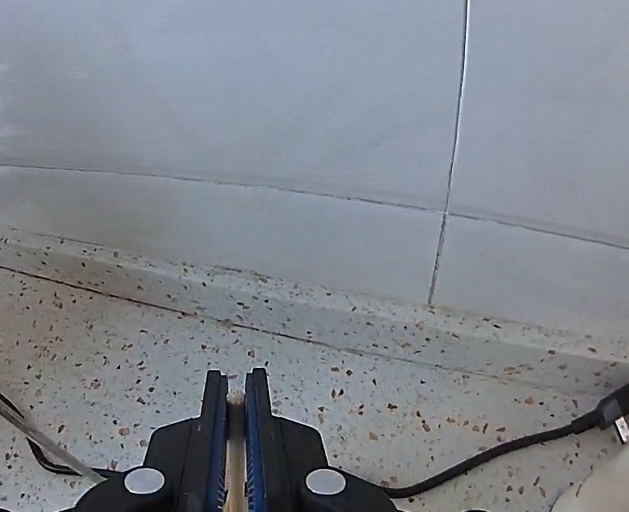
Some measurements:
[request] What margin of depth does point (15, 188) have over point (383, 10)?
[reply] 0.164 m
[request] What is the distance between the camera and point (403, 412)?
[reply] 0.313 m
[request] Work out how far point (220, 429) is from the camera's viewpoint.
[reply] 0.094 m
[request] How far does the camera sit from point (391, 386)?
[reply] 0.327 m
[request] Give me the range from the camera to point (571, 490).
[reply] 0.240 m
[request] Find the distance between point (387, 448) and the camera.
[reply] 0.298 m
